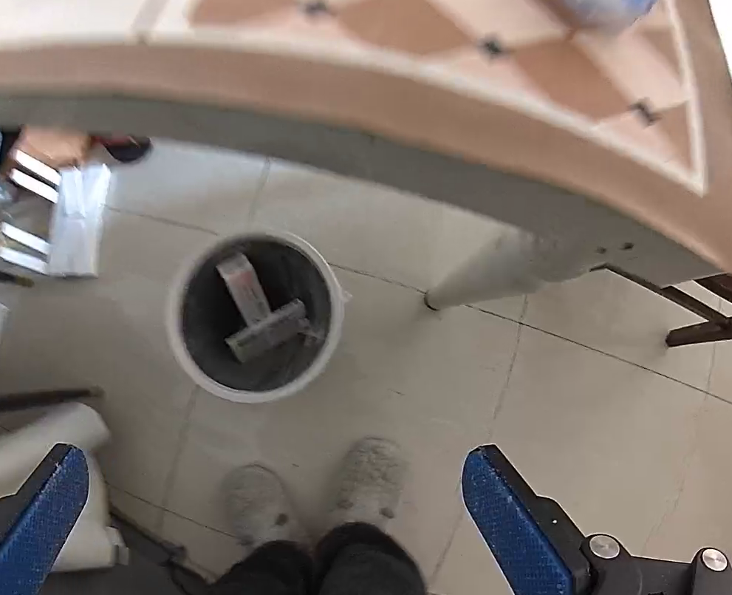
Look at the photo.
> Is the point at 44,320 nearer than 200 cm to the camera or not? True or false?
True.
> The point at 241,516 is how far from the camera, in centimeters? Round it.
77 cm.
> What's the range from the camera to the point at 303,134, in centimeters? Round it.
19 cm.
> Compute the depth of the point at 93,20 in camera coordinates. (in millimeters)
179 mm.
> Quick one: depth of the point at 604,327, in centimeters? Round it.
92 cm.
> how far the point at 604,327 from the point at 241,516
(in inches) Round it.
34 in.
